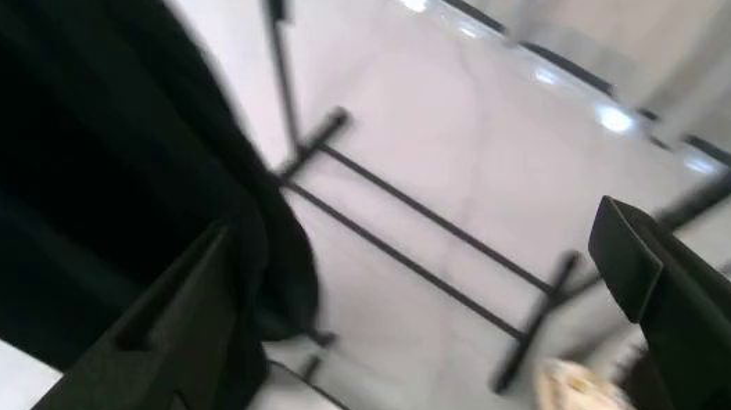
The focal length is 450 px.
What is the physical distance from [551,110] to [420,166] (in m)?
0.468

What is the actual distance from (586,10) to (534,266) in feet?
2.538

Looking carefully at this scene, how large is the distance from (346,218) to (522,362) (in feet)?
1.778

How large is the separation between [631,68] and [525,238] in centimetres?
62.6

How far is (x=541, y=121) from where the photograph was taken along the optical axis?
1.327 m

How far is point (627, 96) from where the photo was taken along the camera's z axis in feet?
4.245

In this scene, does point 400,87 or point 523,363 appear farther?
point 400,87

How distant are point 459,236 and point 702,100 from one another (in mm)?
730

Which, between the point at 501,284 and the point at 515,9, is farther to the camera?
the point at 515,9

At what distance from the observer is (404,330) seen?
1026 mm

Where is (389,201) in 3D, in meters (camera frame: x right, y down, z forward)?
(0.061, -0.008, 1.178)

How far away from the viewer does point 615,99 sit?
1331 millimetres

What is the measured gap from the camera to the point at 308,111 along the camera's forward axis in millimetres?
1303

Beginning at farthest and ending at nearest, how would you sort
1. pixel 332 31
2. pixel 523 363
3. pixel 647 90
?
1. pixel 332 31
2. pixel 647 90
3. pixel 523 363

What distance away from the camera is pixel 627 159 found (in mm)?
1275

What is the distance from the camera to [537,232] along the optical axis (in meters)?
1.159

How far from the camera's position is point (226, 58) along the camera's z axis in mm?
1377

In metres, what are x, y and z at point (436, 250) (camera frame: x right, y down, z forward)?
(0.177, 0.114, 1.121)

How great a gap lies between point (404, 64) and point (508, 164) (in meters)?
0.454

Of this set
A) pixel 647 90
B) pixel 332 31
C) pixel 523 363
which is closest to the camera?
pixel 523 363

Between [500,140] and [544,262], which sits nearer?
[544,262]

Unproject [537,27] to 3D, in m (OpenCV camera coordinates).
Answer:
(0.534, -0.554, 1.380)

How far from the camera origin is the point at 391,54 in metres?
1.422
